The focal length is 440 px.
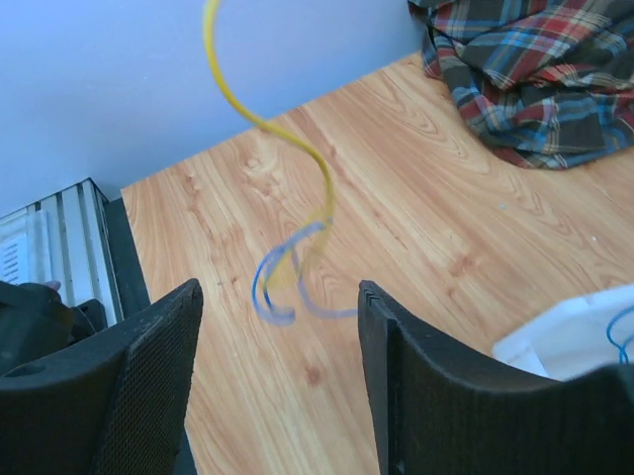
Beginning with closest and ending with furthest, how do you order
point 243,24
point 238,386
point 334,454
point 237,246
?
point 334,454 < point 238,386 < point 237,246 < point 243,24

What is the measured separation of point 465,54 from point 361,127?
15.5cm

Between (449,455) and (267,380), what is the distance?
327 mm

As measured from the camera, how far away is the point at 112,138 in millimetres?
558

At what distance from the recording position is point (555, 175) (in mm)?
450

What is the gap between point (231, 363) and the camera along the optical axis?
0.386 m

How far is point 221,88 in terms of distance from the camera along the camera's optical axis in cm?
57.8

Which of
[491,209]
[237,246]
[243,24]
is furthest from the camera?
[243,24]

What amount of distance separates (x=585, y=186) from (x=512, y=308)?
16.1cm

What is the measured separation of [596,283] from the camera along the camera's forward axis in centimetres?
37.5

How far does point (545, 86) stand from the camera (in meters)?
0.495

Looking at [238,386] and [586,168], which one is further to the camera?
[586,168]

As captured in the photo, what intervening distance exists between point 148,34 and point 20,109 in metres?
0.172

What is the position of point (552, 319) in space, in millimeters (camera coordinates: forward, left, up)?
(293, -156, -55)

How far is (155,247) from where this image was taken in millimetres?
485

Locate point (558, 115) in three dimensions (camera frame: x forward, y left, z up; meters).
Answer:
(0.458, -0.250, 0.126)

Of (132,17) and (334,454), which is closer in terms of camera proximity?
(334,454)

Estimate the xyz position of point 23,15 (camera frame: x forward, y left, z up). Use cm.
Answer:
(42.8, 30.1, 22.8)

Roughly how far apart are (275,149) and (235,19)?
164mm

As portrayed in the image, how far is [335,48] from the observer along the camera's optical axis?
61.3 cm

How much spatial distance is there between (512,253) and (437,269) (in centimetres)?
6.9

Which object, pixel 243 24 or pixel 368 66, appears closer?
pixel 243 24

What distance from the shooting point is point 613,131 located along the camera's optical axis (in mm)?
443
